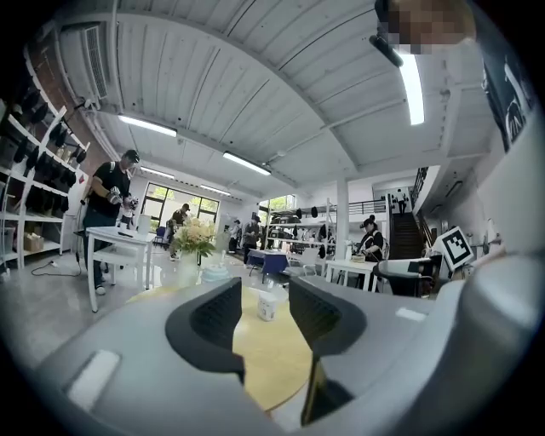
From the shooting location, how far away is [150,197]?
3.872 m

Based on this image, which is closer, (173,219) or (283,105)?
(283,105)

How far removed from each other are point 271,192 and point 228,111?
356.6 centimetres

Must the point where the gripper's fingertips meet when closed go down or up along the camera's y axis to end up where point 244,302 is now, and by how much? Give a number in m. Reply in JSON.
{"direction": "down", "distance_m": 0.307}

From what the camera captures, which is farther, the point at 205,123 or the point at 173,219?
the point at 173,219

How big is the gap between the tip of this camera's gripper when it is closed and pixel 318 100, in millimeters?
2276

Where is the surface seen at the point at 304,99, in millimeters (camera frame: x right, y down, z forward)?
(469, -1539, 1315)

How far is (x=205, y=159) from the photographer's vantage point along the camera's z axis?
129.44 inches

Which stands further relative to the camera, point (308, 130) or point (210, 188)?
point (210, 188)

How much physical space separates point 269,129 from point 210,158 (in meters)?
1.964

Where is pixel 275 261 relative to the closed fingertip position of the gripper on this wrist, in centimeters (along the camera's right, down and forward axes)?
(13.5, 97.4, 260.9)

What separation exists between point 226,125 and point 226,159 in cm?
124.7

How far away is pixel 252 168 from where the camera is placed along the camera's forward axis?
290.4cm

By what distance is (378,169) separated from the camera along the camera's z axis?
2.359m

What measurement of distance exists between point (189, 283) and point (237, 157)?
2.615 m

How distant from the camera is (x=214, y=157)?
3201 millimetres

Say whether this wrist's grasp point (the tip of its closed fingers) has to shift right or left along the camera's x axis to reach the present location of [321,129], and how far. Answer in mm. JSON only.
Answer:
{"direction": "right", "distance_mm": 822}

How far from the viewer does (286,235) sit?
12.308ft

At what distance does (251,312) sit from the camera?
0.398 meters

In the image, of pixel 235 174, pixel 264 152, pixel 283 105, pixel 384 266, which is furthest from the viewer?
pixel 235 174

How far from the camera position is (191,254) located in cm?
42.0

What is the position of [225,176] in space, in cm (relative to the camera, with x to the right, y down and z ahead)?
(-154.9, -137.3, 430.3)

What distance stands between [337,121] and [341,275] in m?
2.974

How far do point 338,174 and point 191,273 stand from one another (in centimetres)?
367.7

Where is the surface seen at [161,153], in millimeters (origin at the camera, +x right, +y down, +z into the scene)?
(-3169, -1821, 2895)

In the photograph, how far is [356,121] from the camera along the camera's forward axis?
1.595 m

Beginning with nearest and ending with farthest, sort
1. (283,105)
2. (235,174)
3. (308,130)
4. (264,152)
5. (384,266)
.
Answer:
(384,266) < (283,105) < (308,130) < (264,152) < (235,174)
